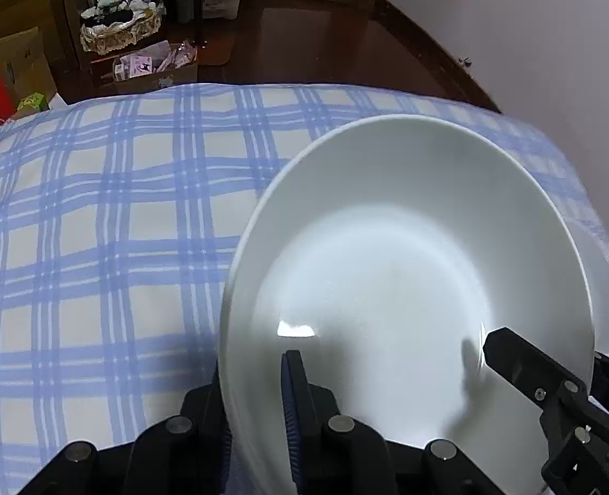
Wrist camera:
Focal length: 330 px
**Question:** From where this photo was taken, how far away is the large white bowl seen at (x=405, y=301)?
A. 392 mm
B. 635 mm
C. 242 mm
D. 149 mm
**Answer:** D. 149 mm

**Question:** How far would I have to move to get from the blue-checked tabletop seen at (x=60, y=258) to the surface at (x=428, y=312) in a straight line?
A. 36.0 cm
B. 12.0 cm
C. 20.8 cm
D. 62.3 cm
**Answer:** C. 20.8 cm

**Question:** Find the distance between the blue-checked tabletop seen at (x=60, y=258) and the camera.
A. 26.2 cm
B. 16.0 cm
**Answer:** B. 16.0 cm

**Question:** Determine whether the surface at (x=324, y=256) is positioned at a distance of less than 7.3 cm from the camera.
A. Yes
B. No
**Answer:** B. No

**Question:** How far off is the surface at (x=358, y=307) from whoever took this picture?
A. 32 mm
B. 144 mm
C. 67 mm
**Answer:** B. 144 mm

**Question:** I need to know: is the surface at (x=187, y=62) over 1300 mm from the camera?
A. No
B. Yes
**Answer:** A. No

